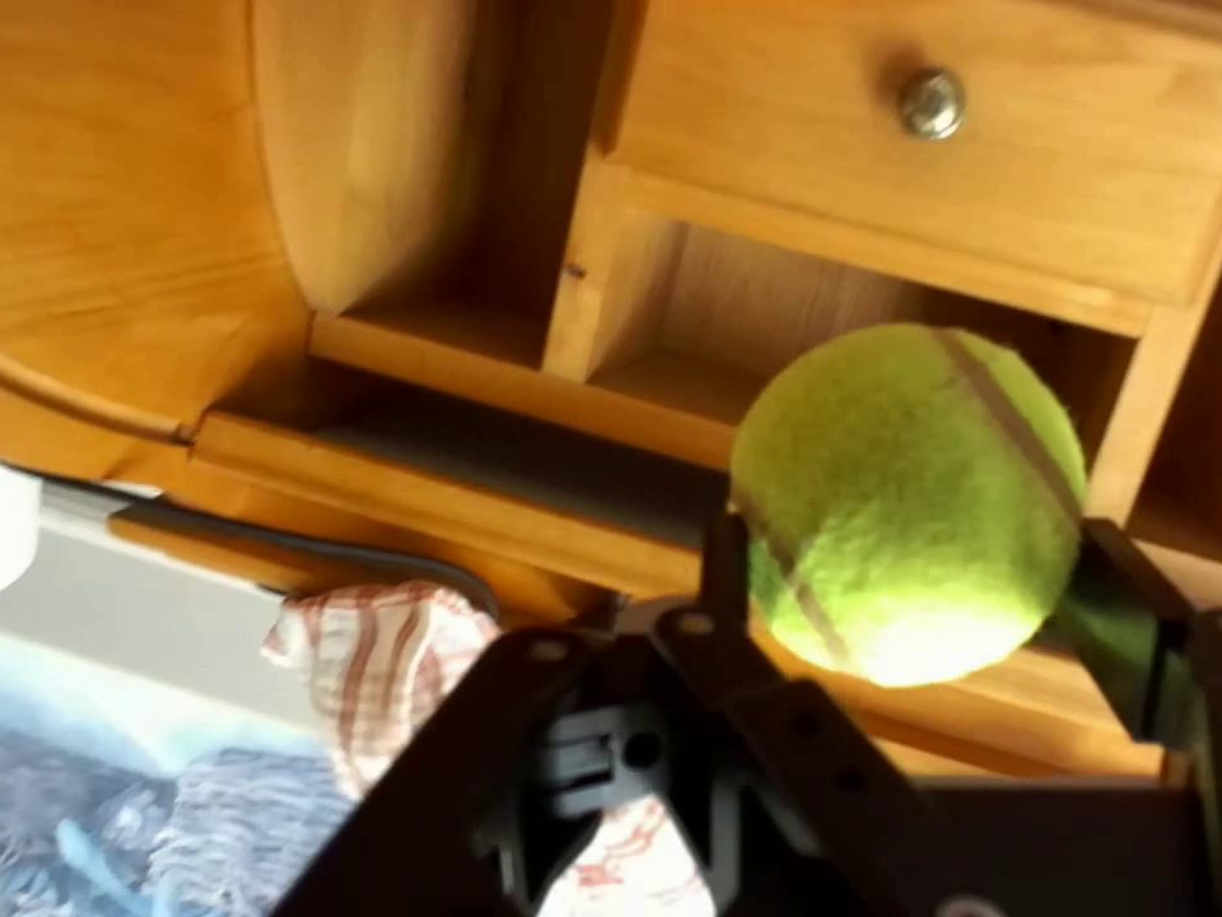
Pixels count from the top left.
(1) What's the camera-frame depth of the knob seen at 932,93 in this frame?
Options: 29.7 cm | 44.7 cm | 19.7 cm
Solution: 29.7 cm
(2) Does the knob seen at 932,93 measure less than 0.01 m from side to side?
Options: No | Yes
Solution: No
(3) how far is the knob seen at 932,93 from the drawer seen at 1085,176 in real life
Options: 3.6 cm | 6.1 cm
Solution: 6.1 cm
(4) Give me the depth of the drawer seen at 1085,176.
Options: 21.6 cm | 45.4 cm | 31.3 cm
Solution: 31.3 cm
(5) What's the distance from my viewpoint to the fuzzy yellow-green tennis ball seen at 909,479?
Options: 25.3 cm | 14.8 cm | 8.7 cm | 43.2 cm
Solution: 14.8 cm
